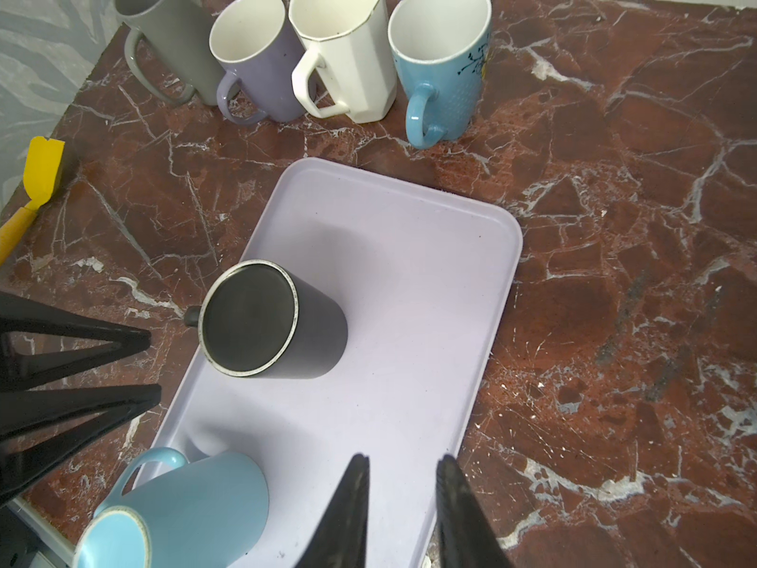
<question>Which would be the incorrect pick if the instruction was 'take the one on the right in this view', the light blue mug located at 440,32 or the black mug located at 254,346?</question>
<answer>the black mug</answer>
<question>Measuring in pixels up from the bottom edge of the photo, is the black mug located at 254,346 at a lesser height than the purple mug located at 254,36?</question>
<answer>yes</answer>
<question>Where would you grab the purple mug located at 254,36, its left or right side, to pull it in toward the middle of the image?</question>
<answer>right</answer>
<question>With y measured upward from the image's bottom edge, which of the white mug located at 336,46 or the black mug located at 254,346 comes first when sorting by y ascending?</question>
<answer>the black mug</answer>
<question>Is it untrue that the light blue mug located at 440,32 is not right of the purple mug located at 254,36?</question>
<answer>yes</answer>
